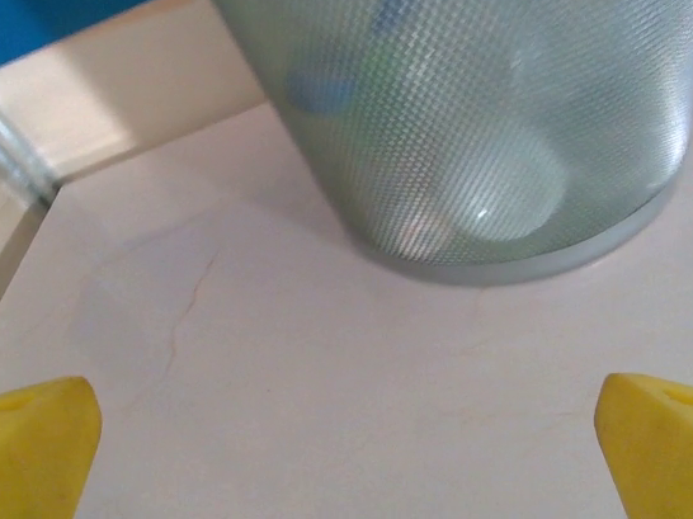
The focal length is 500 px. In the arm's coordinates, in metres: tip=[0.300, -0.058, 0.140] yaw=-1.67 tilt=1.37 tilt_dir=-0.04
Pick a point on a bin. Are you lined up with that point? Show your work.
Bin: pixel (477, 65)
Where the gripper would land if lowered vertically: below the picture
Gap right in the picture ~ 0.051 m
Gap up in the picture ~ 0.115 m
Picture right, in the arm's axes = (cos(yaw), sin(yaw)) = (cos(-1.67), sin(-1.67)) = (-0.099, -0.995)
Picture up, in the arm's axes = (-sin(yaw), cos(yaw)) = (0.995, -0.099)
Move = gap right * picture right + gap up * picture up = 0.051 * (-0.099, -0.995) + 0.115 * (0.995, -0.099) = (0.109, -0.062) m
New position = tip + move = (0.300, -0.058) + (0.109, -0.062) = (0.409, -0.120) m
Length of the move = sqrt(0.109**2 + (-0.062)**2) = 0.125 m
Lined up (within 0.02 m)? 0.125 >= 0.02, so no
